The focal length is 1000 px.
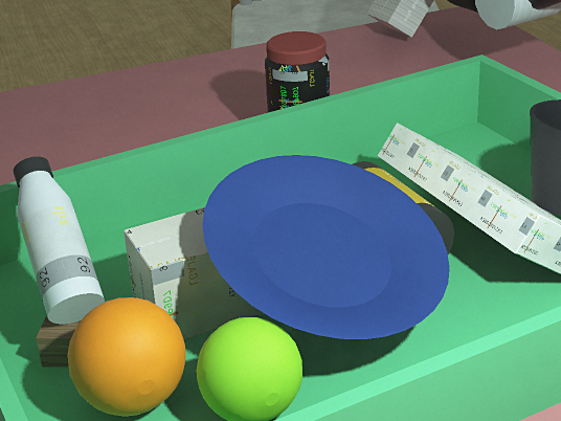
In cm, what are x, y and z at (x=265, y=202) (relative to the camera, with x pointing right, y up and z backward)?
(-1.2, 0.6, -79.0)

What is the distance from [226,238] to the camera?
29.28 inches

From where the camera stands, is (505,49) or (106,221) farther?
(505,49)

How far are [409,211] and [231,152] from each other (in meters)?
0.23

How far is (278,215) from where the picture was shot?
2.584 feet

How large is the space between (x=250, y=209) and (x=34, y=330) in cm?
20.5

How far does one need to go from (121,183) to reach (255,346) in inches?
12.02

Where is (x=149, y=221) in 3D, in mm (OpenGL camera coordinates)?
(-125, -11, -951)

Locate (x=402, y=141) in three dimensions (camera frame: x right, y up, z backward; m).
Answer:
(0.111, 0.062, -0.908)

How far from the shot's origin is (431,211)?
819 mm

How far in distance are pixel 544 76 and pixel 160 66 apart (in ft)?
1.58

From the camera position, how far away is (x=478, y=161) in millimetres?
1021

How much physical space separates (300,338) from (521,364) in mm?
182

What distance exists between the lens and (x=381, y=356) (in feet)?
2.50

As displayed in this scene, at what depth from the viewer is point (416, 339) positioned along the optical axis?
0.78m

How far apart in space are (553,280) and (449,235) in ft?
0.30

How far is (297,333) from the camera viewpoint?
0.79m

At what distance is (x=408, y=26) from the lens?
4.217 feet

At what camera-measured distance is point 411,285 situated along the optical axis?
29.65 inches
